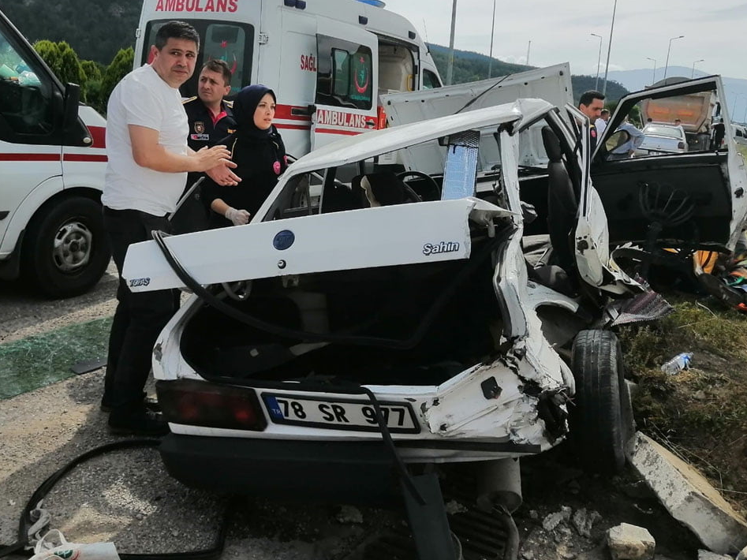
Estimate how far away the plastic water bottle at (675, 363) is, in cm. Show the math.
Edges: (661, 371), (693, 354)
Real size ≈ 20.3 cm
Size in the image = √((693 - 661)² + (371 - 354)²) = 36 px
Focal length ≈ 710 px
Depth = focal length · real size / size in the image = 710 · 20.3 / 36 = 400.4 cm
